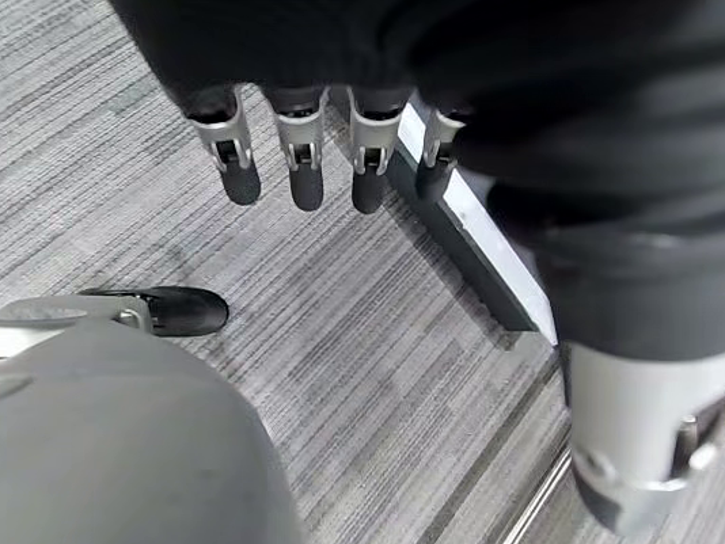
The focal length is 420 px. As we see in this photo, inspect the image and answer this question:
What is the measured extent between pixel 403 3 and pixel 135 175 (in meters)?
0.620

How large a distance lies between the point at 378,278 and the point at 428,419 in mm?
259

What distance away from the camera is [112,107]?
0.578 meters

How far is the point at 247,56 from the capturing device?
7.1 cm

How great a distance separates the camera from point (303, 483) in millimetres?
621

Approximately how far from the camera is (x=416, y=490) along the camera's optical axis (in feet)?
2.274

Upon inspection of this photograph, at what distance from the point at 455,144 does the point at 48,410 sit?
19.8 centimetres

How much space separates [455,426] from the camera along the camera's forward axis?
737 millimetres

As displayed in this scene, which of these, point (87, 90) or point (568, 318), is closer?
point (568, 318)

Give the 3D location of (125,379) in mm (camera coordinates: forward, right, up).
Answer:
(202, -113, -51)

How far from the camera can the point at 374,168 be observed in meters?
0.162

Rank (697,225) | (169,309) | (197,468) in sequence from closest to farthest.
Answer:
(697,225)
(197,468)
(169,309)

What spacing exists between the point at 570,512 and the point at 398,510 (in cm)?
39.3

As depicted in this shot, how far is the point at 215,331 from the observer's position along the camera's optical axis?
1.956ft

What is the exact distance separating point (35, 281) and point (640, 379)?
2.122 feet

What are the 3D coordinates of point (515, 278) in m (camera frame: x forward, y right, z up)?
(0.624, 0.226, -0.011)

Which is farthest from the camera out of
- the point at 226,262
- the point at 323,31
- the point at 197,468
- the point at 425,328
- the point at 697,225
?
the point at 425,328

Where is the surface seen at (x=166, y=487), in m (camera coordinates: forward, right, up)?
(0.136, -0.064, -0.071)

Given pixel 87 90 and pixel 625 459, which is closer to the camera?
pixel 625 459

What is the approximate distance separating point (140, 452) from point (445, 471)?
0.673 m

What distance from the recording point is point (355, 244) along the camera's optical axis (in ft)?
2.277

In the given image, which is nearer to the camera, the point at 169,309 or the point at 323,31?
the point at 323,31

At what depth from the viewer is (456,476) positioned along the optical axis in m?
0.727
